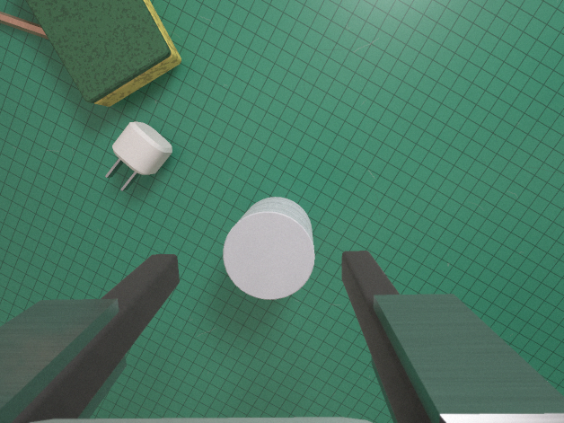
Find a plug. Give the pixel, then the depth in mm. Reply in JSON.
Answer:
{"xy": [140, 151], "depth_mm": 201}

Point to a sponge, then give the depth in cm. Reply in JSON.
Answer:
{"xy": [106, 42], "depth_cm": 19.3}

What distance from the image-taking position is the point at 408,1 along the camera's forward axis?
0.661 ft

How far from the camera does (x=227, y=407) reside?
10.28 inches

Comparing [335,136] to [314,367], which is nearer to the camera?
[335,136]

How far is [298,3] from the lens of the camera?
20.5 centimetres

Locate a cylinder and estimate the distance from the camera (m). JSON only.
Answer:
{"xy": [270, 249], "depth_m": 0.179}

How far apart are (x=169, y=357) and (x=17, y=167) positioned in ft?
0.574

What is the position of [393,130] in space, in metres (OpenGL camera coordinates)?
(0.071, 0.052, -0.216)

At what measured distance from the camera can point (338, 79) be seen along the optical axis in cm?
21.2

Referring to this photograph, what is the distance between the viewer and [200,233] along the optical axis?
0.776ft

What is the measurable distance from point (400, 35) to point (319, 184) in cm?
10.3

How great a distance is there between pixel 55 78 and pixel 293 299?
0.720ft

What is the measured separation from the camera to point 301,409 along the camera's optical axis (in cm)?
25.8

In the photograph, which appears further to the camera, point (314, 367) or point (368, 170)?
point (314, 367)

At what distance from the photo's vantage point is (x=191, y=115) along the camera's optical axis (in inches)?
8.73

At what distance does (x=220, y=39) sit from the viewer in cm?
21.2

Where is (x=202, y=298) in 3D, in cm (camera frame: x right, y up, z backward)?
(-5.8, -6.3, -24.6)

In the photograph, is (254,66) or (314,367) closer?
(254,66)

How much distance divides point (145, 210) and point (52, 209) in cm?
6.8
